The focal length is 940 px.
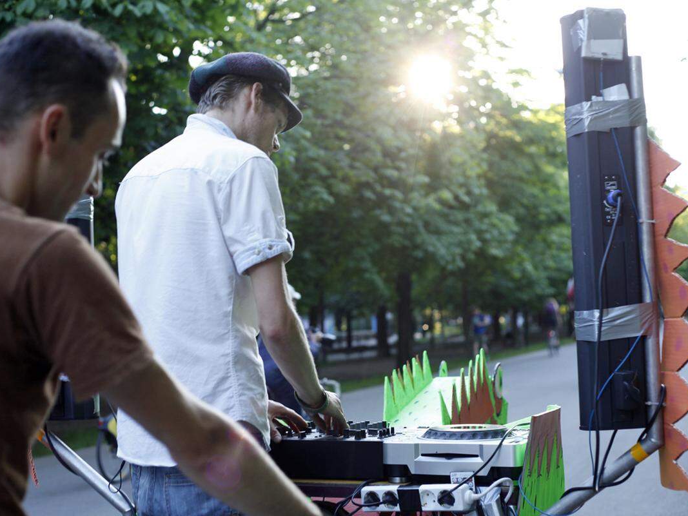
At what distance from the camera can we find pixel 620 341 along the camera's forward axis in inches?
128

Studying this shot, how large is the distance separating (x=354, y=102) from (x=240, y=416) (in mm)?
15966

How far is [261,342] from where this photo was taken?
6.68 m

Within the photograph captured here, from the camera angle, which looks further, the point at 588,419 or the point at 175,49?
the point at 175,49

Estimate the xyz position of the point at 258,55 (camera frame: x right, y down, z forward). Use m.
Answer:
(-0.25, -0.58, 2.68)

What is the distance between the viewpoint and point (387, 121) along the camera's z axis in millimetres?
18264

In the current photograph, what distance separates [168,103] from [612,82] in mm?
8583

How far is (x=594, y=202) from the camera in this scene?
3282 millimetres

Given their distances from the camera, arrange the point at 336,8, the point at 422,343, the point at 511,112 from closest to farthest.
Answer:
the point at 336,8 → the point at 511,112 → the point at 422,343

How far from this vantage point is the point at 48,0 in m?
9.80

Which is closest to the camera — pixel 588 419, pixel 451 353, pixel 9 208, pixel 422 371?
pixel 9 208

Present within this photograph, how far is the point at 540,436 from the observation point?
9.47 feet

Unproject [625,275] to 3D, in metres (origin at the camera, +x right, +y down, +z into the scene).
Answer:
(0.98, 0.06, 3.26)

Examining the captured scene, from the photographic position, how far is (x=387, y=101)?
1834cm

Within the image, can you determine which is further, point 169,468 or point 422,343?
point 422,343

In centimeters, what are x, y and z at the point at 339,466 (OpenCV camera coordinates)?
(-1, 63, 285)

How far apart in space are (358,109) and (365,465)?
51.0 ft

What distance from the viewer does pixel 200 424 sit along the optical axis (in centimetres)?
132

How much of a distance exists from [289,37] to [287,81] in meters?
15.5

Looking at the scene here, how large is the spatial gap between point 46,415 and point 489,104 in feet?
68.9

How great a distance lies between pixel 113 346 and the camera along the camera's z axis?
1205 mm

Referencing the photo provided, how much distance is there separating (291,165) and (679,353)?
1158 centimetres

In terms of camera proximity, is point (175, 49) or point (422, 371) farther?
point (175, 49)
